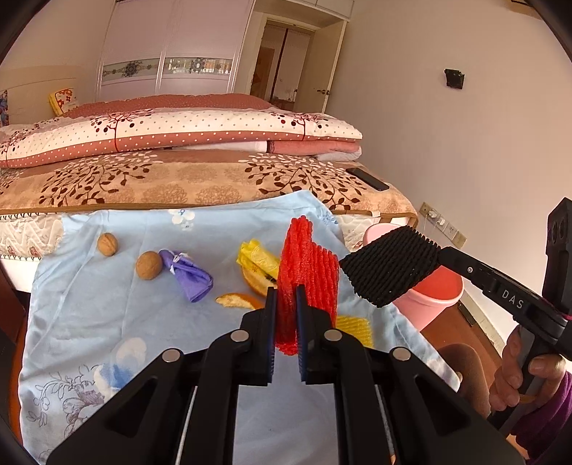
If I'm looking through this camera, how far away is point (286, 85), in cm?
Approx. 308.0 centimeters

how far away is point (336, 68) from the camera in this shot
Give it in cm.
Approx. 215.4 centimeters

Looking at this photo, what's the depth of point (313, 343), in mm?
Approx. 74 millimeters

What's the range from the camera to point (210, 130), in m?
Approx. 0.588 meters

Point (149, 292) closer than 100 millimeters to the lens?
Nope

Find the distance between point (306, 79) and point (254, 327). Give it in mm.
Approx. 3540 millimeters

